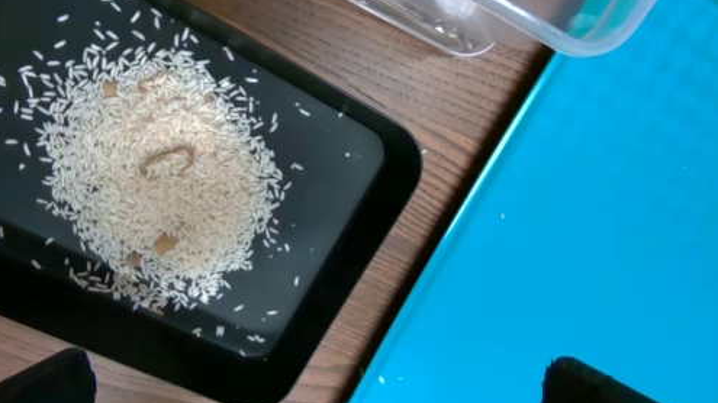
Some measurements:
Moving the brown food scrap at (166, 242) horizontally to reach the teal tray at (607, 263): right or left? Answer: right
Would 40 cm of travel straight ahead put the fingertips further forward than the brown food scrap at (166, 242)? Yes or no? Answer: yes
